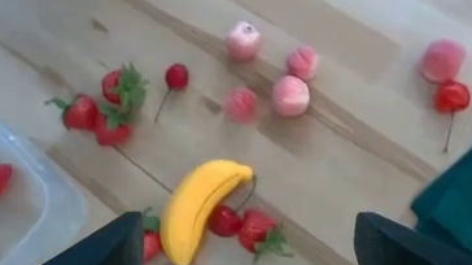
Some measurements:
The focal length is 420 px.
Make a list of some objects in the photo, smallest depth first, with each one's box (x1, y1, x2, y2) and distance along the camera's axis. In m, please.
1. red strawberry: [239, 209, 293, 262]; 0.321 m
2. red cherry: [434, 81, 471, 153]; 0.328 m
3. pink peach: [420, 39, 466, 83]; 0.329 m
4. red strawberry: [207, 205, 242, 238]; 0.334 m
5. pink peach: [272, 75, 310, 117]; 0.339 m
6. pink peach: [287, 47, 319, 82]; 0.350 m
7. pink peach: [223, 87, 257, 123]; 0.353 m
8. pink peach: [226, 21, 261, 61]; 0.360 m
9. red strawberry: [95, 113, 132, 145]; 0.364 m
10. red cherry: [154, 64, 189, 122]; 0.367 m
11. red strawberry: [101, 70, 121, 104]; 0.369 m
12. red strawberry: [45, 95, 99, 131]; 0.369 m

